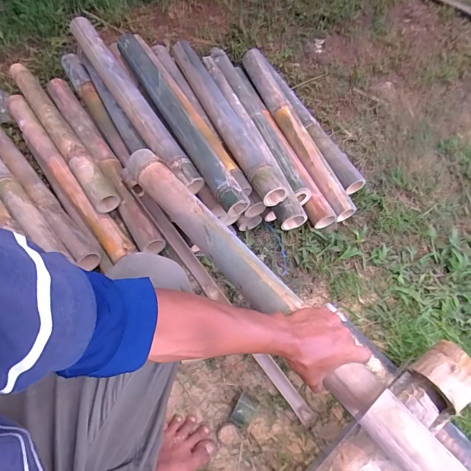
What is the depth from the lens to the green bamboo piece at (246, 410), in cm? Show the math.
Opposite edges: (252, 396), (237, 425)
Actual size parallel to the image plane ~ 6.4 cm
Size in pixels = sqrt((252 - 237)**2 + (425 - 396)**2) = 33 px
Focal length ~ 350 px
Distance from the camera = focal length * actual size / size in pixels = 350 * 6.4 / 33 = 67.9 cm
